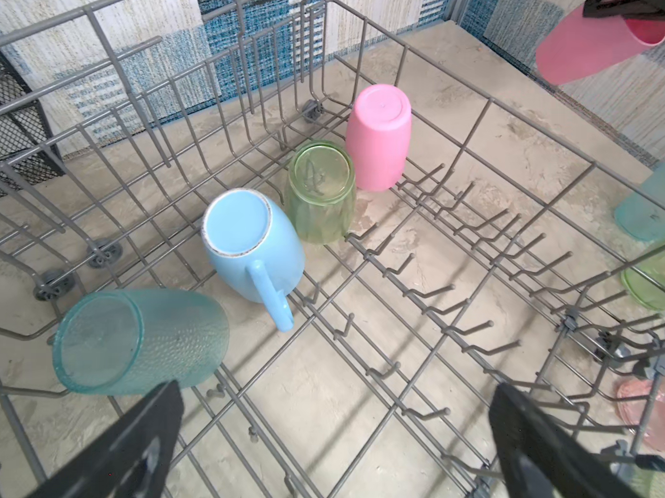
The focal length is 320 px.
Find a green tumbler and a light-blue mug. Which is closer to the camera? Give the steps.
Green tumbler: at (321, 174), depth ≈ 30.2 cm
Light-blue mug: at (251, 242), depth ≈ 25.0 cm
Compare the depths: 25.0 < 30.2
Closer to the camera: light-blue mug
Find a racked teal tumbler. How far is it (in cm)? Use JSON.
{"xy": [137, 339], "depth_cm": 20.0}
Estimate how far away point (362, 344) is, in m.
0.354
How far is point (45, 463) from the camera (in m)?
0.285
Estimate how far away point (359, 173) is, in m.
0.384
